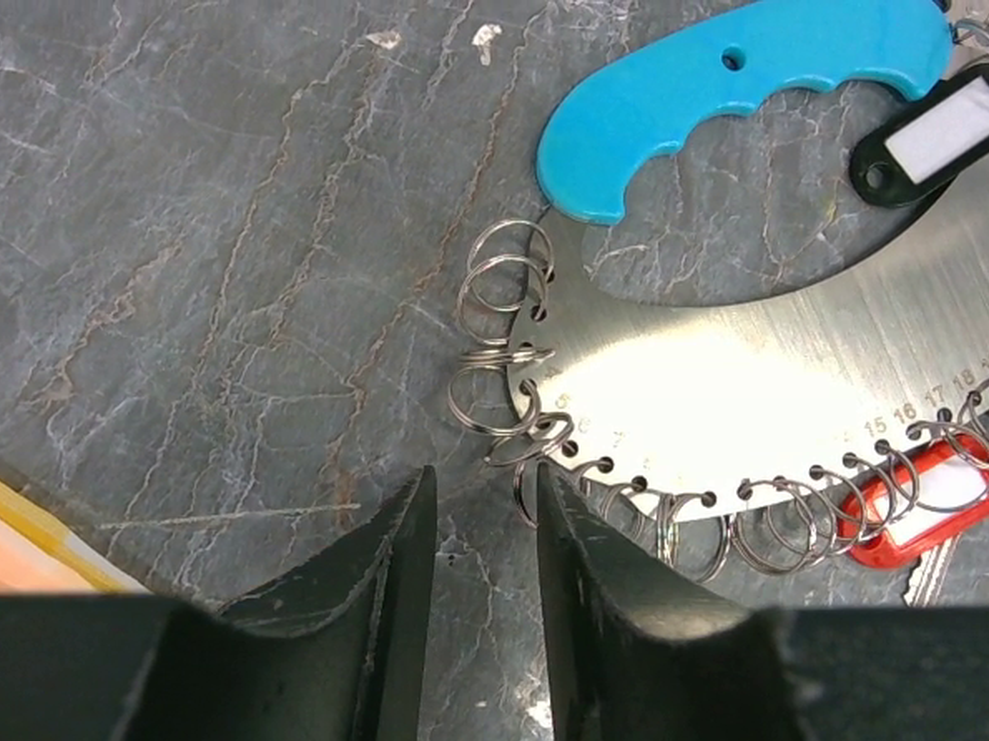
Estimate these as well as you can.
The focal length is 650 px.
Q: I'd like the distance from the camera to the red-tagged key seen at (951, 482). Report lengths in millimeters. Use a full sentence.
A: By my estimate, the red-tagged key seen at (951, 482) is 168 mm from the camera.
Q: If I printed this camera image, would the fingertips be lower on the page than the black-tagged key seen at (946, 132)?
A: Yes.
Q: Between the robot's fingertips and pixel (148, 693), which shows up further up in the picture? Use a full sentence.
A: The robot's fingertips are further up in the picture.
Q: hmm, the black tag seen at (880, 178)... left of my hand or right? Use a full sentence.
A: Aligning the TCP with the black tag requires a shift to the right.
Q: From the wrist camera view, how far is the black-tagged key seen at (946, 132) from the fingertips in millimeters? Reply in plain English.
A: Distance from the fingertips to the black-tagged key seen at (946, 132): 153 mm.
